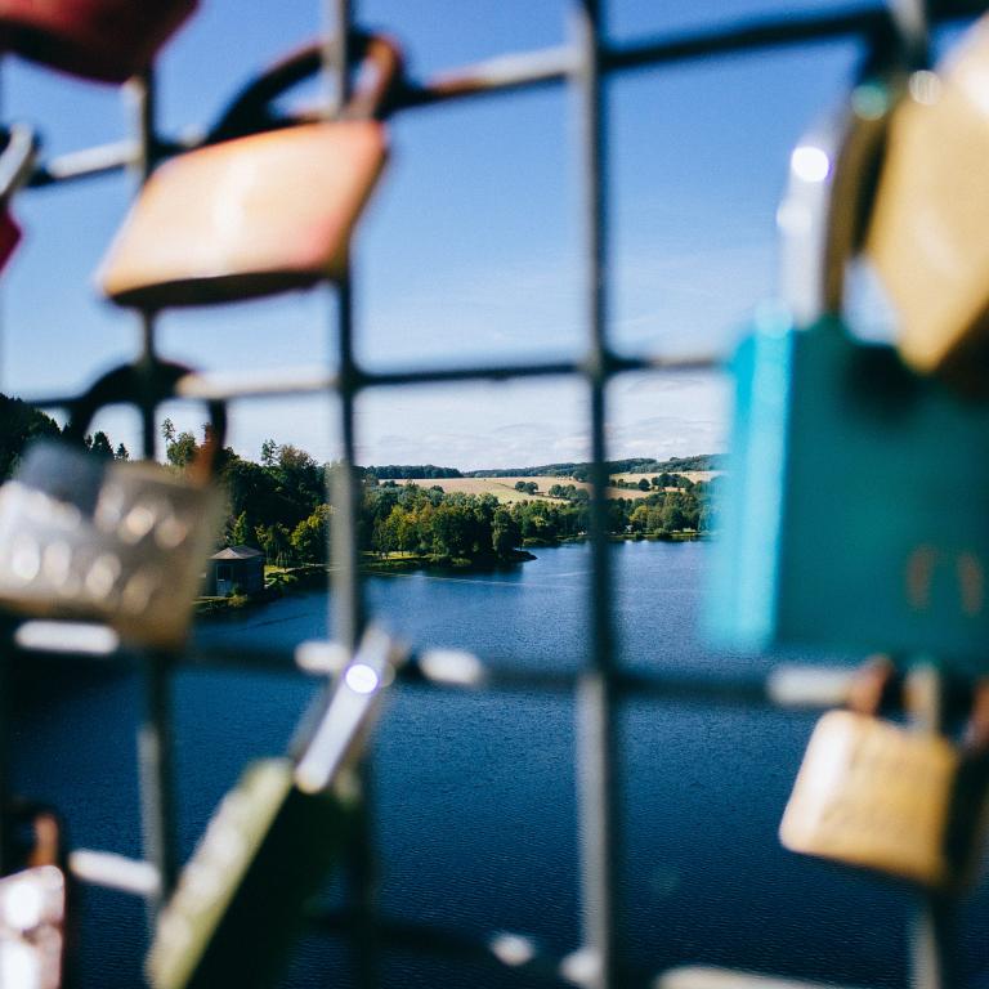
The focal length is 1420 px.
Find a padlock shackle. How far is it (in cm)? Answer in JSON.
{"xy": [831, 201], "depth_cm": 18.5}
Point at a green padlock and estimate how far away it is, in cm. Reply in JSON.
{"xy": [271, 845], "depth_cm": 20.5}
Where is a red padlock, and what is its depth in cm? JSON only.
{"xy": [258, 195], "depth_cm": 21.4}
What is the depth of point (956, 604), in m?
0.18
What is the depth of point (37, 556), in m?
0.22
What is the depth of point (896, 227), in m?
0.18
